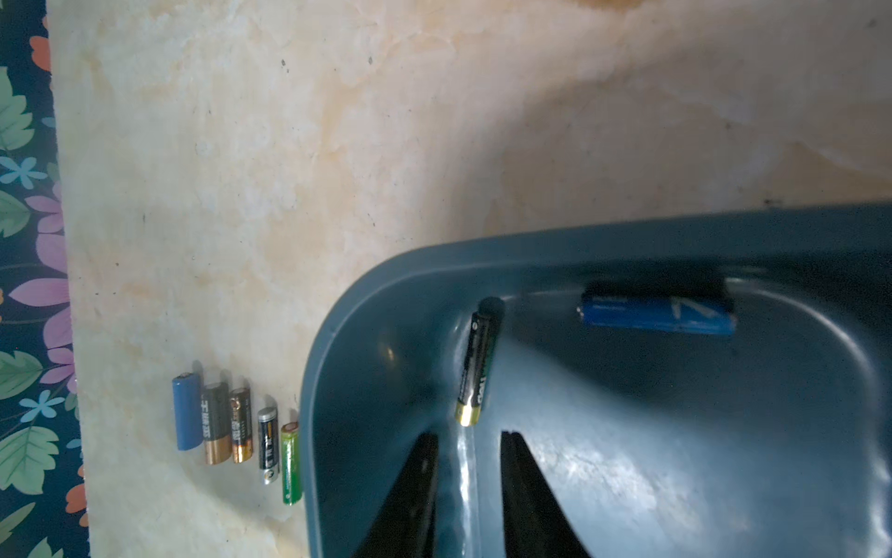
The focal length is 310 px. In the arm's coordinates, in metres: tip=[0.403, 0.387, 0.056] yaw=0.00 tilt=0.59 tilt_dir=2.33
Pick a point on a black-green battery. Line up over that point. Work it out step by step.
Black-green battery: pixel (289, 501)
Going straight down, the gripper lands at: (503, 405)
Gap right in the picture ≈ -0.120 m
Gap up in the picture ≈ -0.071 m
Picture right, in the arm's axes = (cos(yaw), sin(yaw)) = (cos(0.00), sin(0.00)) = (1.000, 0.000)
Picture up, in the arm's axes = (-sin(yaw), cos(yaw)) = (0.000, 1.000)
Move = gap right · picture right + gap up · picture up = -0.120 · (1.000, 0.000) + (-0.071) · (0.000, 1.000) = (-0.120, -0.071) m
Goal = tip + move = (0.403, 0.387) + (-0.120, -0.071) = (0.283, 0.316) m
Length of the move = √((-0.120)² + (-0.071)²) = 0.139 m
Already lined up (within 0.02 m)? 0.139 ≥ 0.02, so no
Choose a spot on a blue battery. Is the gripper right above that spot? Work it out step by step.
Blue battery: pixel (187, 382)
Going straight down, the gripper lands at: (503, 405)
Gap right in the picture ≈ -0.212 m
Gap up in the picture ≈ -0.023 m (measured in the arm's xy plane; from this camera angle, the point appears above the landing spot)
Picture right, in the arm's axes = (cos(yaw), sin(yaw)) = (cos(0.00), sin(0.00)) = (1.000, 0.000)
Picture up, in the arm's axes = (-sin(yaw), cos(yaw)) = (0.000, 1.000)
Move = gap right · picture right + gap up · picture up = -0.212 · (1.000, 0.000) + (-0.023) · (0.000, 1.000) = (-0.212, -0.023) m
Goal = tip + move = (0.403, 0.387) + (-0.212, -0.023) = (0.191, 0.364) m
Length of the move = √((-0.212)² + (-0.023)²) = 0.213 m
Lined up (within 0.02 m)? 0.213 ≥ 0.02, so no
